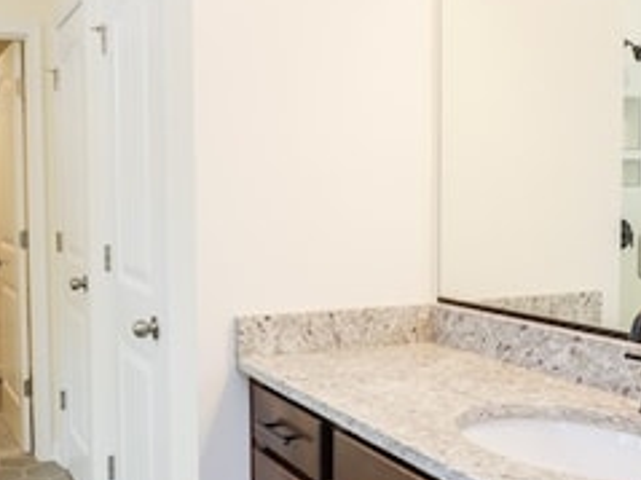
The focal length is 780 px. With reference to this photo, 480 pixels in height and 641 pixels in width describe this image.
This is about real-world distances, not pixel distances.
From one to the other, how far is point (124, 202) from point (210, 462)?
2.88ft

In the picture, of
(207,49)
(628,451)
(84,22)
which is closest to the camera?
(628,451)

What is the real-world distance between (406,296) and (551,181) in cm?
45

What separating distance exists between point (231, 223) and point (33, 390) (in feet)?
7.31

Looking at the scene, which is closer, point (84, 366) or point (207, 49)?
point (207, 49)

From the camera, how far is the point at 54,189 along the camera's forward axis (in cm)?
334

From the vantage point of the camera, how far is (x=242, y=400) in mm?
1898

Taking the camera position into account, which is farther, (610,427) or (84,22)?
(84,22)

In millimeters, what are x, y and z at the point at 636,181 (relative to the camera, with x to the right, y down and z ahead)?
(625, -122, 1714)

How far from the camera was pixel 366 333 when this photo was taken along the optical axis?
2022mm

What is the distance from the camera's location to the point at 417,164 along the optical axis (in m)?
2.09

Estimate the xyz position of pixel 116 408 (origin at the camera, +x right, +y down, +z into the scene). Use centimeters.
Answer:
(-70, 57, 257)

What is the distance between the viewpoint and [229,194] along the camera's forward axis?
1843mm

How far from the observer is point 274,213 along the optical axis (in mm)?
1903

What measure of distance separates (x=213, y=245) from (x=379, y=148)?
51 centimetres

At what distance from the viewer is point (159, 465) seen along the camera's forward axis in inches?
86.3

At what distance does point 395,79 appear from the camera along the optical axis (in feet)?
6.69

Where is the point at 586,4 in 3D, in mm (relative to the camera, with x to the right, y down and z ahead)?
(562, -518, 1823)

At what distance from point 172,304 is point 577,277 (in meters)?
0.95

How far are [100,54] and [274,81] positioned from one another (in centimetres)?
91

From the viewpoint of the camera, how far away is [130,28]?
2252 mm

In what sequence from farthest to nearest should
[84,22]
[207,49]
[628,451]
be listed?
[84,22]
[207,49]
[628,451]

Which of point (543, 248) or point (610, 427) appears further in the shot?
point (543, 248)
